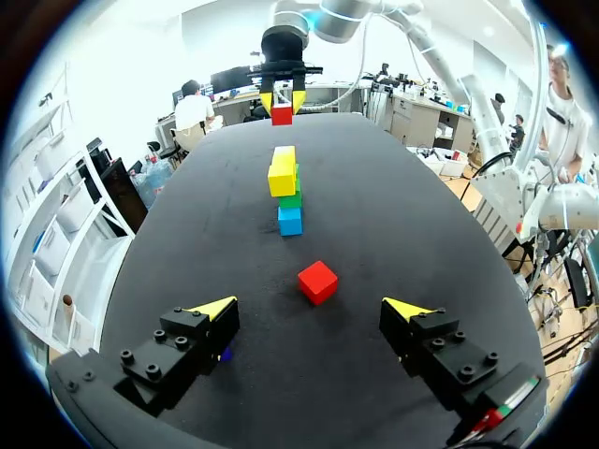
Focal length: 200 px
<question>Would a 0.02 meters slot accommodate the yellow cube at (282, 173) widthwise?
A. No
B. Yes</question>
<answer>A.</answer>
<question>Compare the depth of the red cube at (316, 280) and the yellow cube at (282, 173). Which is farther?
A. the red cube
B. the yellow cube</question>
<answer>B.</answer>
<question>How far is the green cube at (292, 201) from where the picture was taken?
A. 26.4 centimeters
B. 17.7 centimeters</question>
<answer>A.</answer>
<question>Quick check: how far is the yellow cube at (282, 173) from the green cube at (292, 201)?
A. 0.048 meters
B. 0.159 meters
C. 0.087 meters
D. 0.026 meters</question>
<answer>A.</answer>
